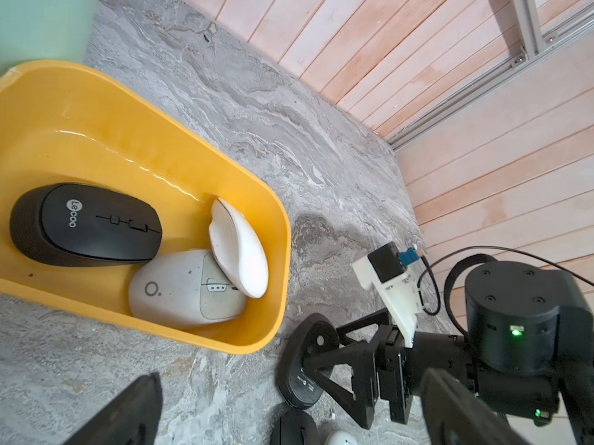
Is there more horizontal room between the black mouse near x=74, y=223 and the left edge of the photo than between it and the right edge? no
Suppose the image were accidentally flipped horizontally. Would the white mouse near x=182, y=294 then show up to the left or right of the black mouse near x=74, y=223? left
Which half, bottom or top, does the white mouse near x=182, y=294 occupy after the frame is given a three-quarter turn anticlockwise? top
